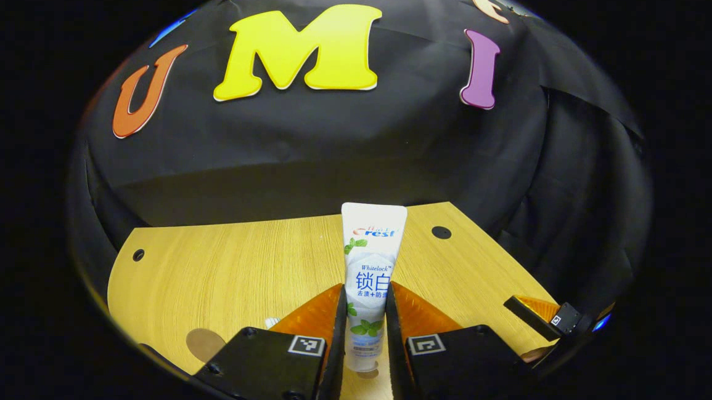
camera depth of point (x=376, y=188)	0.495 metres
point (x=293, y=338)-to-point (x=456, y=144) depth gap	0.406 metres
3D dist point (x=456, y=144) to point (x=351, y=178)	0.306 metres
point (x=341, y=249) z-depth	0.394 metres
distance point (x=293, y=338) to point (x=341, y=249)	0.335 metres
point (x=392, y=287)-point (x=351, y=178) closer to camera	point (x=392, y=287)
